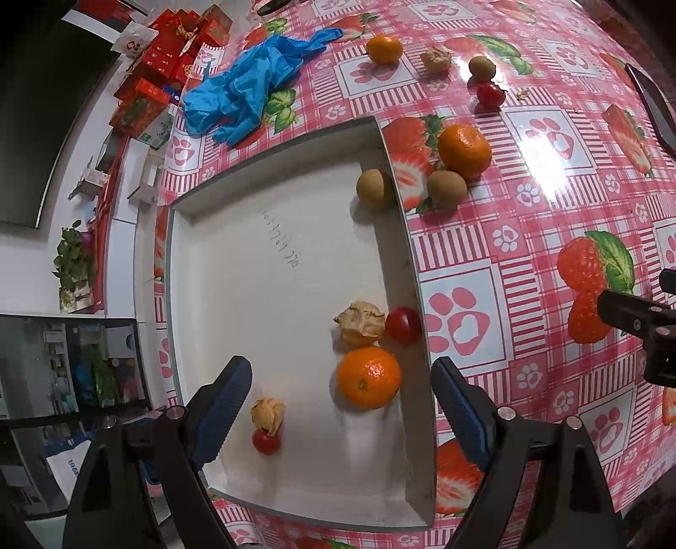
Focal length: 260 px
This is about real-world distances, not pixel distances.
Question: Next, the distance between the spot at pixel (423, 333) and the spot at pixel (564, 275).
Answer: 11.3 cm

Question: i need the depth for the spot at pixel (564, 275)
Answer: 12.9 cm

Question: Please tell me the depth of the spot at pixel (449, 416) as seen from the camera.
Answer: 8.3 cm

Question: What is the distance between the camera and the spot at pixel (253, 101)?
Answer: 20.4 cm

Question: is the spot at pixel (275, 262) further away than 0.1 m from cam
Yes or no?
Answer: yes

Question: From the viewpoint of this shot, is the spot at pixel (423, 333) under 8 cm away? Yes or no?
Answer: no

